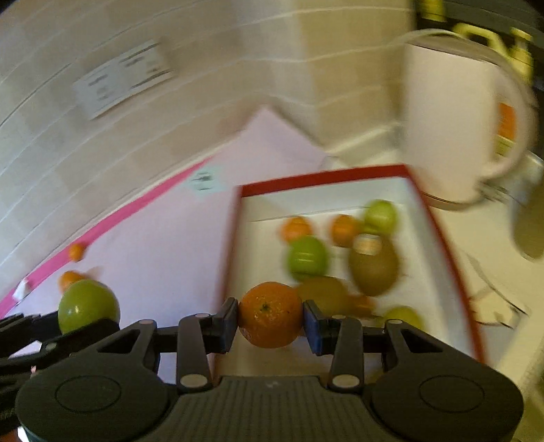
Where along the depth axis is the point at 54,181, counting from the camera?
369 mm
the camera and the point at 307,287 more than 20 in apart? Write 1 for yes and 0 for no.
0
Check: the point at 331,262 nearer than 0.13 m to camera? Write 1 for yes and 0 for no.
0
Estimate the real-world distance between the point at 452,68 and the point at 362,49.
168 mm
